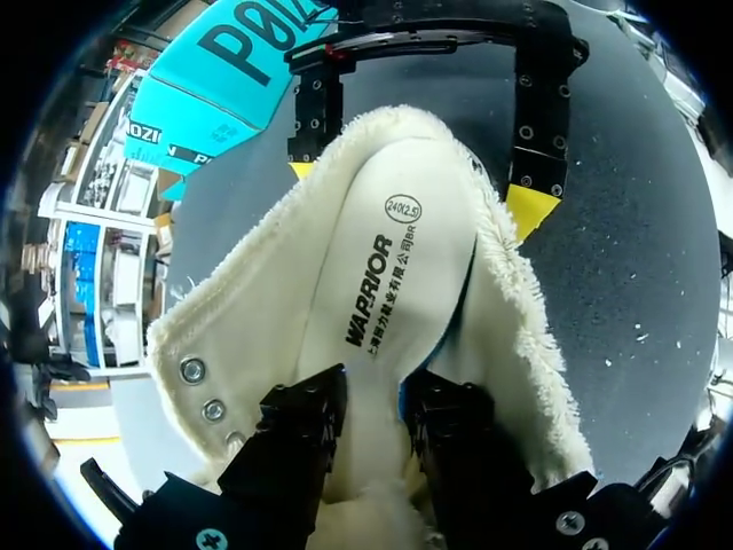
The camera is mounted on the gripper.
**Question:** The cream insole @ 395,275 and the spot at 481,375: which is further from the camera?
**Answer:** The cream insole @ 395,275.

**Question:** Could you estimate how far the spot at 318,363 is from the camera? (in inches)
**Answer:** About 4 in.

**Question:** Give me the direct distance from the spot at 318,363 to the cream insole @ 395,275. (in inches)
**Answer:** About 2 in.

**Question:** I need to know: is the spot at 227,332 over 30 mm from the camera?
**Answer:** Yep.

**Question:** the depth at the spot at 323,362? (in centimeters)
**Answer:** About 11 cm.

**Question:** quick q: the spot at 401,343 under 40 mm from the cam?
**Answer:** Nope.

